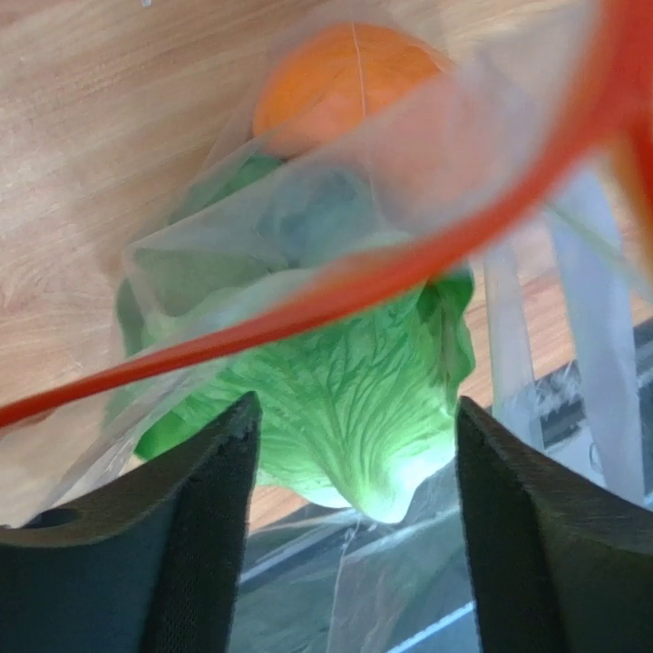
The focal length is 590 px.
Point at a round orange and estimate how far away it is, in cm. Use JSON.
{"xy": [345, 82], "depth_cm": 20.3}
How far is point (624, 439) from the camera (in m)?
0.409
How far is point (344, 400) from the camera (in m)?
0.191
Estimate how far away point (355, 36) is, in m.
0.205
